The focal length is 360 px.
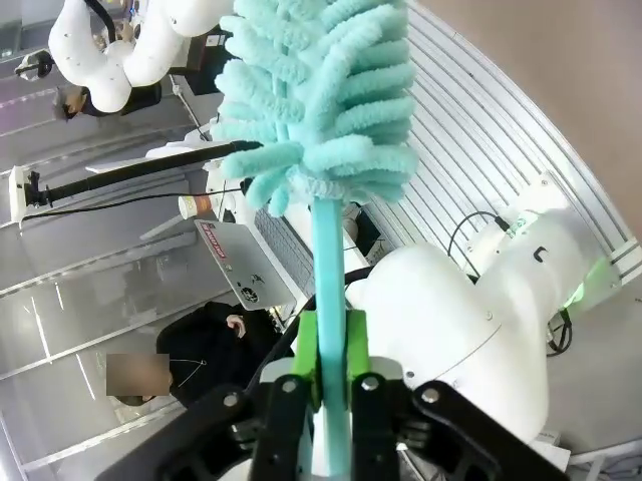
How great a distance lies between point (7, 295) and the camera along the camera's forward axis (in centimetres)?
213.9

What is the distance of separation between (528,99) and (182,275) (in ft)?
10.31

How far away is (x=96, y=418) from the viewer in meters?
2.08

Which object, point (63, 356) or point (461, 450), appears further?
point (63, 356)

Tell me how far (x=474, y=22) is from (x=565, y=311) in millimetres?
489

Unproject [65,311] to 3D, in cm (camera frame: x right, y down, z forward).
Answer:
(-204.6, 52.5, 238.1)

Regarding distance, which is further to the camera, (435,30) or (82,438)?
(82,438)

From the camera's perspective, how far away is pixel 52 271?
247.5 centimetres

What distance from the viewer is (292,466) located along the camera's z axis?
0.247ft

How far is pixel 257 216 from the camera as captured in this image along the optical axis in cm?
96.7

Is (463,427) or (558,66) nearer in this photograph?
(463,427)

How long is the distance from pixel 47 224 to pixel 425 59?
11.187ft

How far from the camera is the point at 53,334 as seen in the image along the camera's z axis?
2236mm

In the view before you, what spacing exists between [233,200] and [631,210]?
941 millimetres

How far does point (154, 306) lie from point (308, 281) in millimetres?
2401

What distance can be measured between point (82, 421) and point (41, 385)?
1.370 ft

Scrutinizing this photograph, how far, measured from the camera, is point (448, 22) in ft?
1.34

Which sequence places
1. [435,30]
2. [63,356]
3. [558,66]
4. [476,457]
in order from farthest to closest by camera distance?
[63,356] > [435,30] > [558,66] > [476,457]

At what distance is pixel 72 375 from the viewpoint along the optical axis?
7.054ft

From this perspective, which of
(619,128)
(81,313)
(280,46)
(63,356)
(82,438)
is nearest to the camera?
(280,46)

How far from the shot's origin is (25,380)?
6.261 feet

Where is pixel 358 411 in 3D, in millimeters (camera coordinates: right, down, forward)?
(11, 46, 93)

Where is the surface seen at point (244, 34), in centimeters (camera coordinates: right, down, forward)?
(-2.5, -7.0, 10.5)
